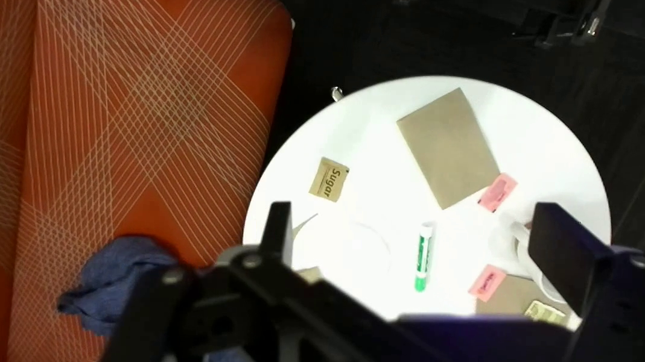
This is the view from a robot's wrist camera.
larger camera distance the spot at [503, 212] or the spot at [150, 241]:
The spot at [150, 241]
farthest of the spot at [603, 306] and the spot at [388, 65]:
The spot at [388, 65]
more distant: the spot at [63, 265] or the spot at [444, 281]:
The spot at [63, 265]
